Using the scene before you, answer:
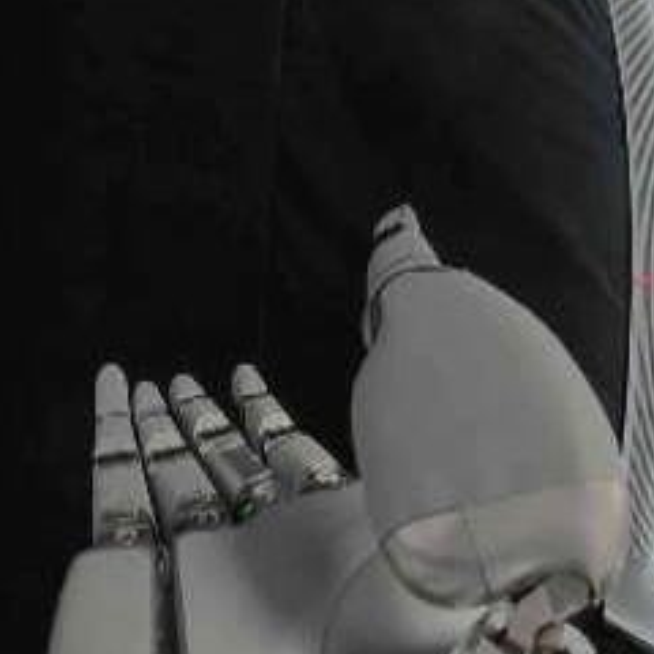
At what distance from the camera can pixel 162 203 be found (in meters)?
0.537

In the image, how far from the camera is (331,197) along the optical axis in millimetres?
595

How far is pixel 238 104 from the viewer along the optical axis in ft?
1.833

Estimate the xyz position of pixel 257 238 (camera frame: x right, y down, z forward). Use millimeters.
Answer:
(-116, -116, 594)

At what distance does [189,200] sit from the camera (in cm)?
55.5

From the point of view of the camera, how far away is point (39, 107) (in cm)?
42.7

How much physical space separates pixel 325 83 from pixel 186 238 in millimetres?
322

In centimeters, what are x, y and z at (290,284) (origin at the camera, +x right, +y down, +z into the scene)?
(-6.0, -5.5, 59.4)

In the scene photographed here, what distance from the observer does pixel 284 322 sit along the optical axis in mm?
592

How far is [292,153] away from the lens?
589 mm

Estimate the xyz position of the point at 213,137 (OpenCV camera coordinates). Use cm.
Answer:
(-19.0, -24.5, 55.3)

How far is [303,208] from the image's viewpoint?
0.595 metres

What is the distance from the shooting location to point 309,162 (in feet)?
1.948

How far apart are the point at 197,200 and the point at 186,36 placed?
0.747 ft
